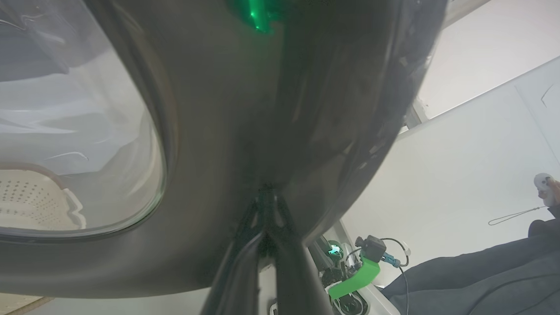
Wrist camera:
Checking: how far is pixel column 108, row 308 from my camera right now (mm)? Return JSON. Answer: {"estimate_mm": 472}
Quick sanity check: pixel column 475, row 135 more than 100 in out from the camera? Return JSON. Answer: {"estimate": false}
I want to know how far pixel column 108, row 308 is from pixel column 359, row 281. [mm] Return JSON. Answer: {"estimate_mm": 497}
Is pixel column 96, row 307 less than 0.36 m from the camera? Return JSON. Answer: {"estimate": false}
